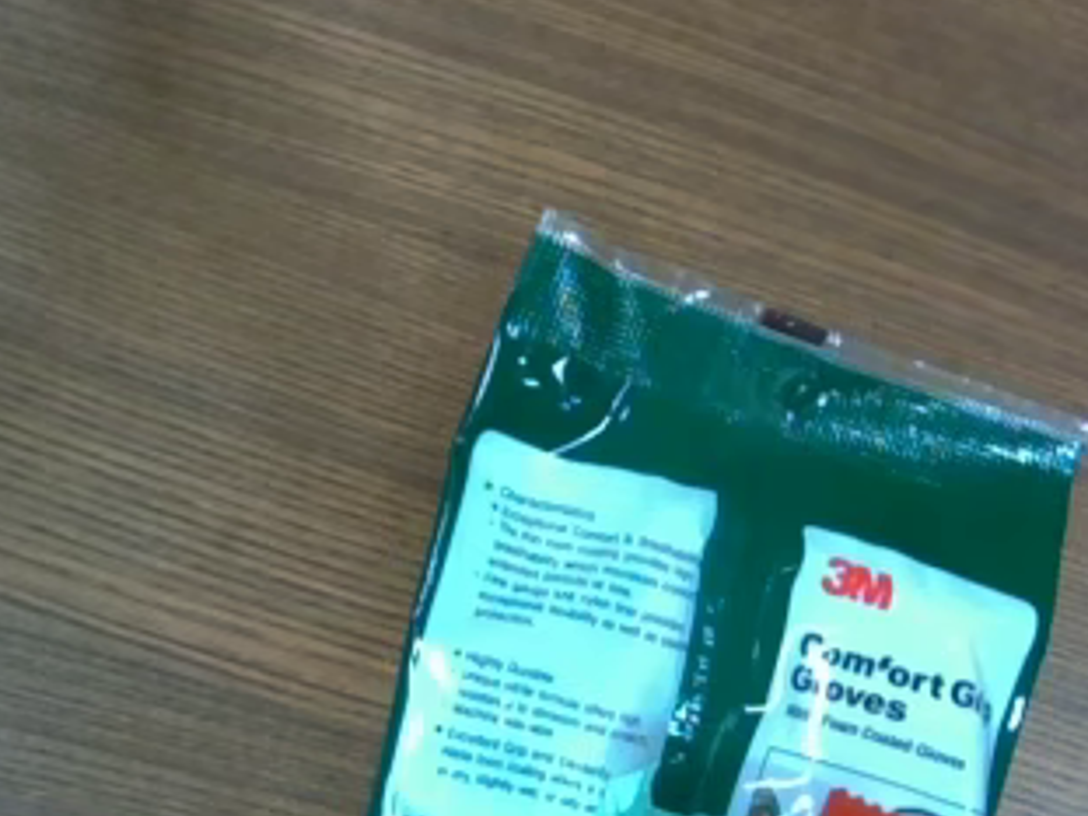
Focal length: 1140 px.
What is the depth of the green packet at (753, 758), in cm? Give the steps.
Actual span ≈ 12.8 cm
Opposite edges: (402, 676), (991, 814)
Span in the image = √((991 − 402)² + (814 − 676)²) = 605 px
Distance = focal length × actual span / span in the image = 1140 × 12.8 / 605 = 24.1 cm
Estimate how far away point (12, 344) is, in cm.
22.7
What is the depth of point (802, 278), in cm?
25.6
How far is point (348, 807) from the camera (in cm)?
22.9
